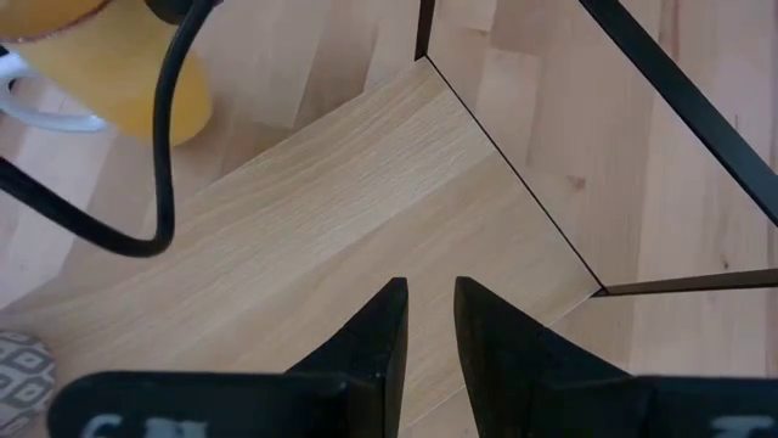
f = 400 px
In the plane at right angles to the fingers, the tool must move to align with the mug by 0.147 meters to the left and 0.072 meters up.
The forward offset of the mug from the gripper's fingertips along the gripper's pointing direction is 0.096 meters.
